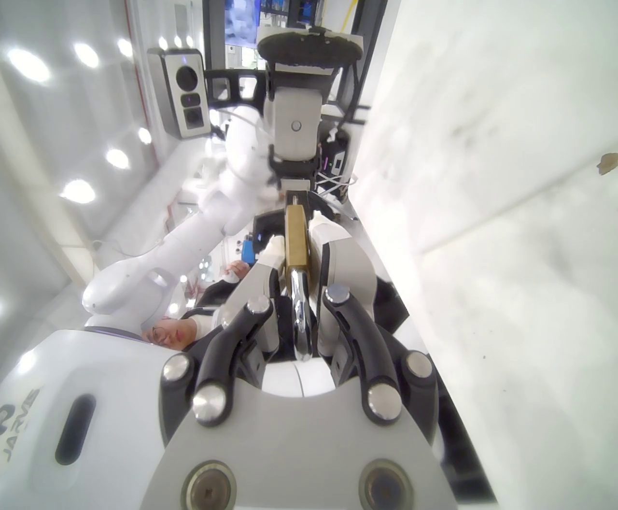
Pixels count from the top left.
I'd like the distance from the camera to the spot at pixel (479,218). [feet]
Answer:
0.7
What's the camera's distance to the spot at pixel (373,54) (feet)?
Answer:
3.1
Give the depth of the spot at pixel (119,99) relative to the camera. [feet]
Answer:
10.9
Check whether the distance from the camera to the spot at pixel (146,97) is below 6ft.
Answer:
no
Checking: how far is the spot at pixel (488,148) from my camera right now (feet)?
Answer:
0.7
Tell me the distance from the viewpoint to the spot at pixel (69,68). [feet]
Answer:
8.0
